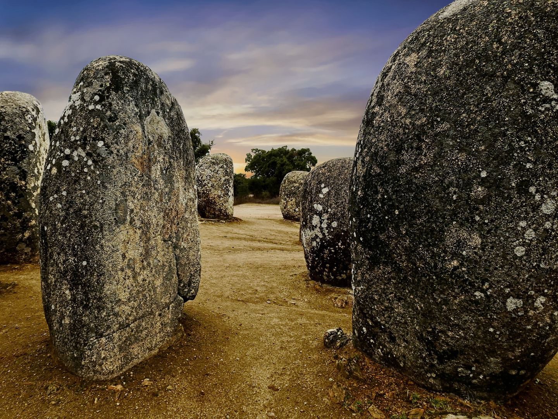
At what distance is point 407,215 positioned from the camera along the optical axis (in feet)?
7.02

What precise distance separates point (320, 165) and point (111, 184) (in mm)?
4101

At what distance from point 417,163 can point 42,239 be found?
111 inches

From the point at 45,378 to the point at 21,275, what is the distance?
3610mm

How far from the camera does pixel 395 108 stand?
7.38ft

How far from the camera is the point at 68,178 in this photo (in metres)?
2.39

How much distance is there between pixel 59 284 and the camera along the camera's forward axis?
2.39 metres

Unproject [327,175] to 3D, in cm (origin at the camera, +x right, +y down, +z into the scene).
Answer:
(85, -60, 559)

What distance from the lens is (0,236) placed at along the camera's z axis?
18.2 feet

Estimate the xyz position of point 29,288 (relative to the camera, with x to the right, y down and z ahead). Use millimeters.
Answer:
(-3583, 1128, 4574)

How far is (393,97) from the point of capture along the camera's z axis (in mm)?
2277

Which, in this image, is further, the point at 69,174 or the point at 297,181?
the point at 297,181

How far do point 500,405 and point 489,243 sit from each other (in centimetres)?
107

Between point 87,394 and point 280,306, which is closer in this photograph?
point 87,394

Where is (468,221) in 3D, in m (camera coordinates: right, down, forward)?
(1.15, 0.07, 1.94)

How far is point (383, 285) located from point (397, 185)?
73cm

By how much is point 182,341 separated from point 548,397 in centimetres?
288

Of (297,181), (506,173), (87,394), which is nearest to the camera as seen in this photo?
(506,173)

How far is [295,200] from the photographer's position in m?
16.0

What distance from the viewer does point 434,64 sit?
210 centimetres

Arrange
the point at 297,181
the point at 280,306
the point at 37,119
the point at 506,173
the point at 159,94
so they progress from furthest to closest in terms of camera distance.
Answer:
the point at 297,181
the point at 37,119
the point at 280,306
the point at 159,94
the point at 506,173

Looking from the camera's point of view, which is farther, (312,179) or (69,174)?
(312,179)

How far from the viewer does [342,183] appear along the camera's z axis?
5.39 meters
